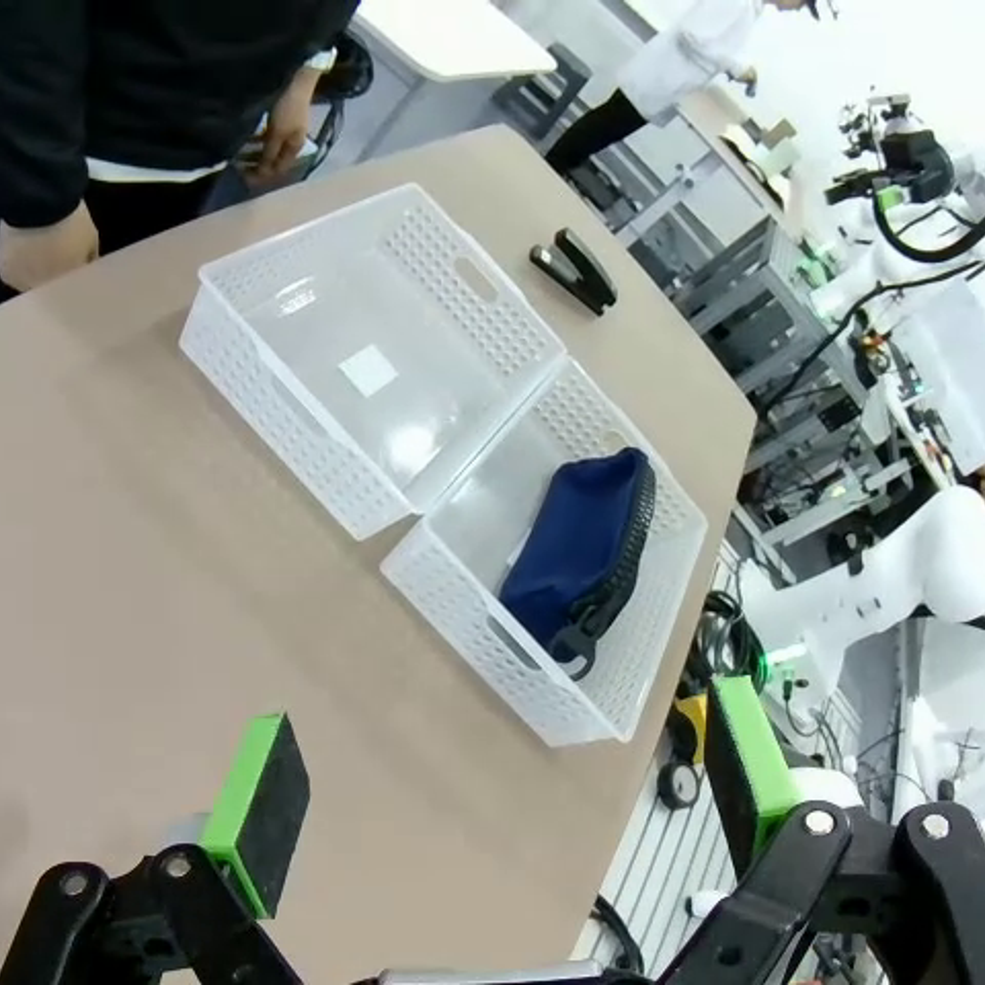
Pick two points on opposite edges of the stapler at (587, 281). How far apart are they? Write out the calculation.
Actual size ≈ 9.7 cm
Edge pixels: (555, 249), (610, 304)
Size in the image = √((610 - 555)² + (304 - 249)²) = 78 px
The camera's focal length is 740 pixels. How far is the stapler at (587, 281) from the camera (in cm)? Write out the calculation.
Depth = focal length × actual size / size in the image = 740 × 9.7 / 78 = 92.0 cm
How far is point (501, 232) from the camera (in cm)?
85.2
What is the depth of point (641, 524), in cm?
56.5
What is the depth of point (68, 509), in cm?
40.3
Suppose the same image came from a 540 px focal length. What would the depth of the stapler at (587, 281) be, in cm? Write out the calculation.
Depth = focal length × actual size / size in the image = 540 × 9.7 / 78 = 67.2 cm
